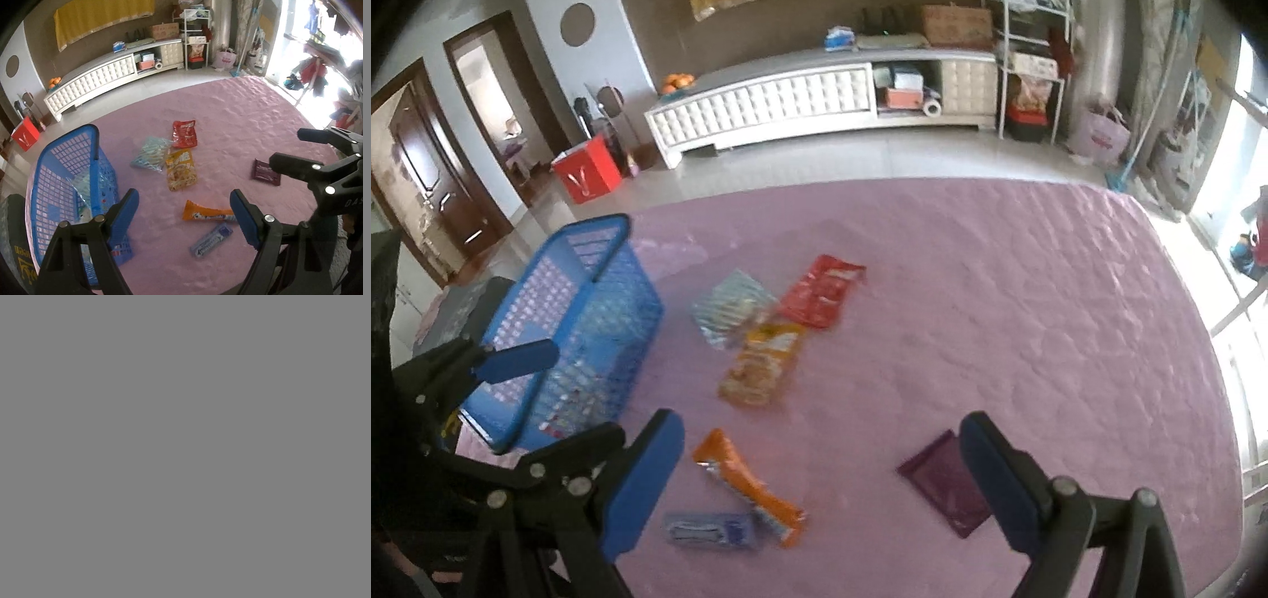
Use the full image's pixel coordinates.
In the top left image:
### depth from camera for the blue bar located at x=212, y=239
(Unit: millimetres)
About 198 mm.

### What is the depth value of the point at x=269, y=73? (Unit: millimetres)
About 1328 mm.

### What's the z-distance of the point at x=212, y=49 from the camera? (Unit: millimetres)
About 1376 mm.

